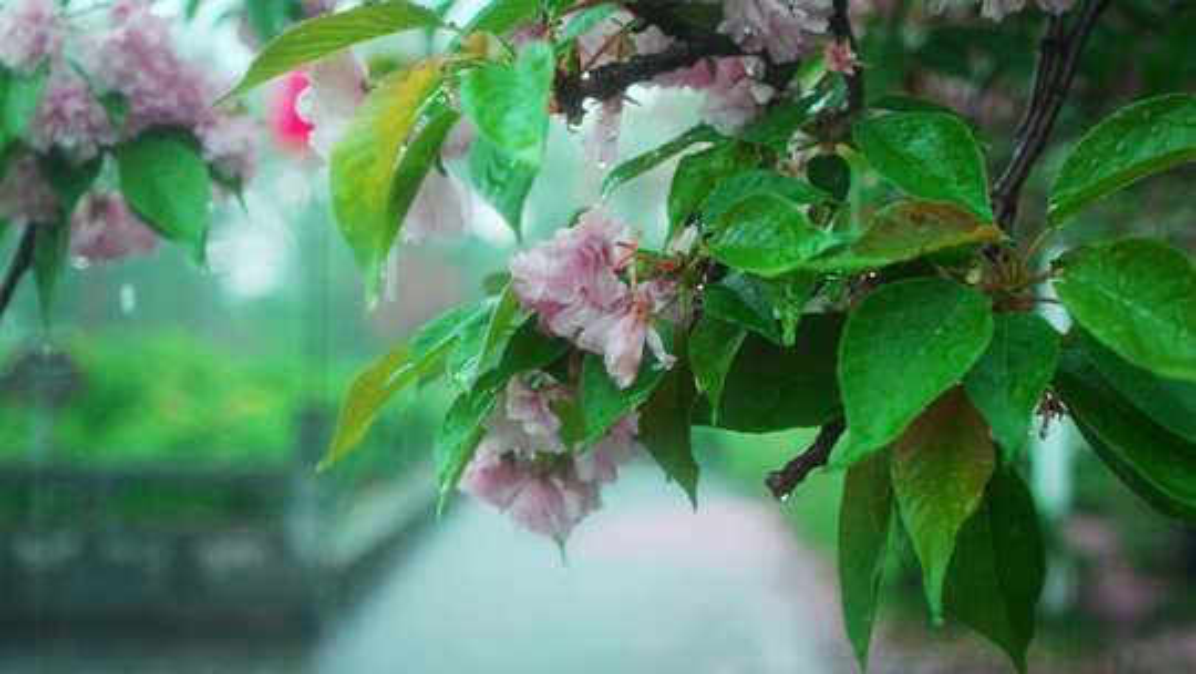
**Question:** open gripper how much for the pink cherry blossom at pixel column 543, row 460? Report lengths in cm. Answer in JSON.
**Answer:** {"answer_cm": 5.2}

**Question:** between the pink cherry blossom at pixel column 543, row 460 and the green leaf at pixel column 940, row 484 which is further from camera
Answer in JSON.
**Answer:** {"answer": "pink cherry blossom"}

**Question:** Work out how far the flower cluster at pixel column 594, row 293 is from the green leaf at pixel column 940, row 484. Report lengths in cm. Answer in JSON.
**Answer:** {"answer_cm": 14.0}

